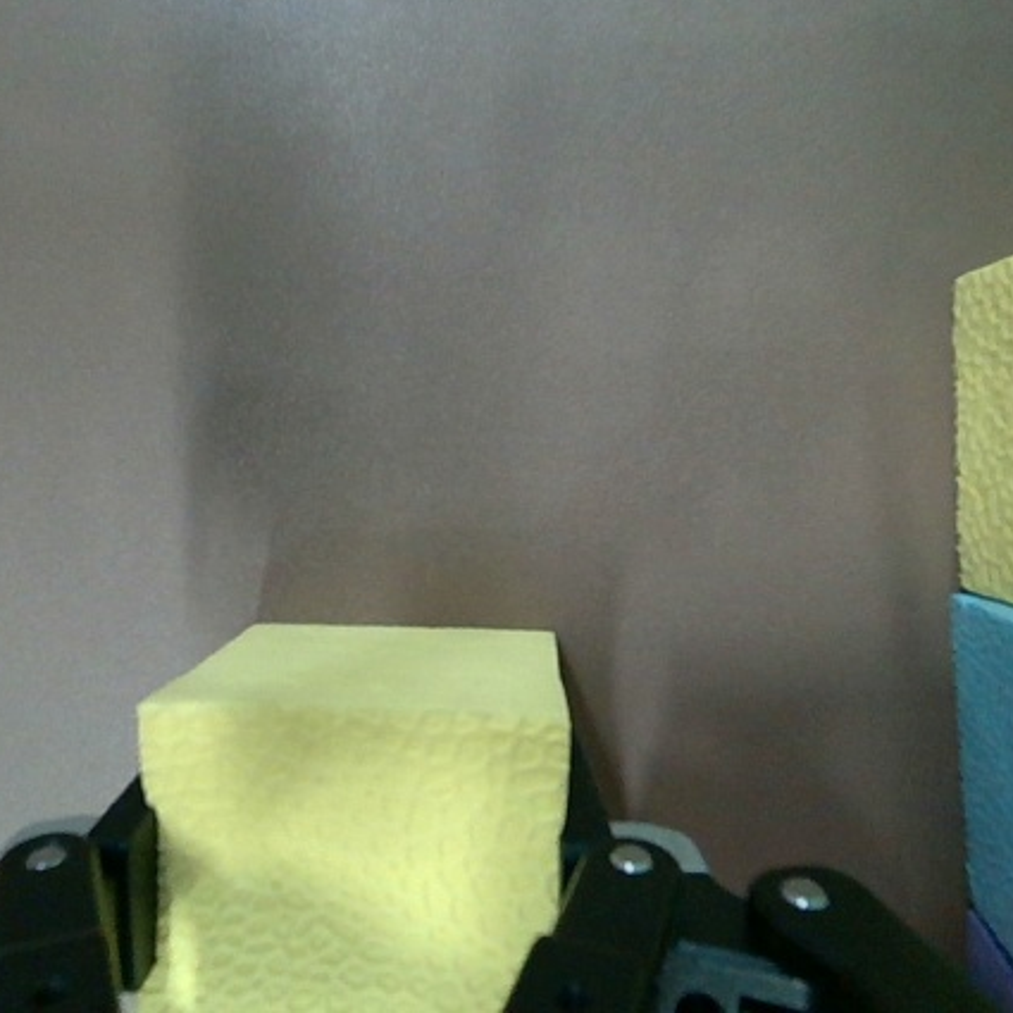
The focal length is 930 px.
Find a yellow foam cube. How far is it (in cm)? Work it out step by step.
Position in the image: (358, 785)
Opposite edges: (160, 818), (561, 818)
Size in the image = 561 − 160 = 401 px
Real size ≈ 5.3 cm
Distance from the camera = focal length × real size ÷ size in the image = 930 × 5.3 ÷ 401 = 12.3 cm
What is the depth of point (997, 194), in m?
0.174
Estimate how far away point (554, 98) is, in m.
0.180
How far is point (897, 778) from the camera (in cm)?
17.7
